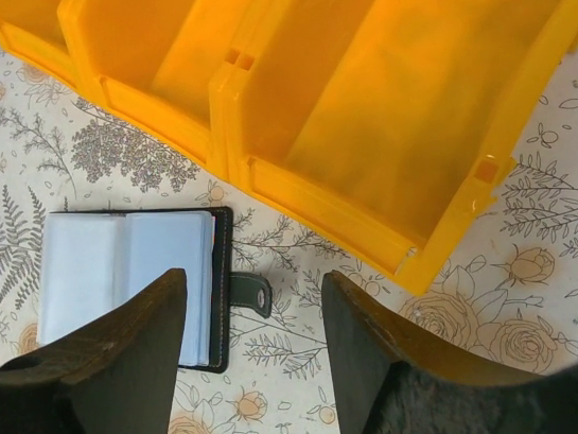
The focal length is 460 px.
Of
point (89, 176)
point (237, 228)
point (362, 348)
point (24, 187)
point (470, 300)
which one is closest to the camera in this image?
point (362, 348)

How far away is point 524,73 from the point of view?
0.168 metres

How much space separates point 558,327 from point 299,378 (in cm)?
13.6

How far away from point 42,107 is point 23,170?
0.179 feet

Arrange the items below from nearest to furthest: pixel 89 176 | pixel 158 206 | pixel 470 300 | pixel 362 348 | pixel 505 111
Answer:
pixel 362 348, pixel 505 111, pixel 470 300, pixel 158 206, pixel 89 176

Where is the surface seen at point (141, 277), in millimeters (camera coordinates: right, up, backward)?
(-99, -40, -300)

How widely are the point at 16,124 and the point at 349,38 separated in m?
0.289

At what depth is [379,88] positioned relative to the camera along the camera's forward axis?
0.271 metres

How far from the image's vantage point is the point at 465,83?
25.5 cm

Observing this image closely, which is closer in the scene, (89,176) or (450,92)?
(450,92)

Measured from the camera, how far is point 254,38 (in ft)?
0.698

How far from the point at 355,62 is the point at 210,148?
0.334 ft

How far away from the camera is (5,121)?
1.249 ft

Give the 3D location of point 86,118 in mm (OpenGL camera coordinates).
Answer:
(-159, 77, -349)

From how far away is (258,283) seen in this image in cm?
28.0

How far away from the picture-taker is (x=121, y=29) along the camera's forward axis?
281 millimetres

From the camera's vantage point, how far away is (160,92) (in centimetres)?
32.1

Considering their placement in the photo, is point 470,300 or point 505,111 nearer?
point 505,111

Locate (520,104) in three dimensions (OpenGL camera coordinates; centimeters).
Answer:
(8.2, 4.0, -17.1)

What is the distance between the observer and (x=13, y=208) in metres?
0.366

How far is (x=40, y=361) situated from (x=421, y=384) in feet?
0.199

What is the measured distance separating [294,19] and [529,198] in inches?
5.79

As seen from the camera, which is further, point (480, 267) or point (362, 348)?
point (480, 267)
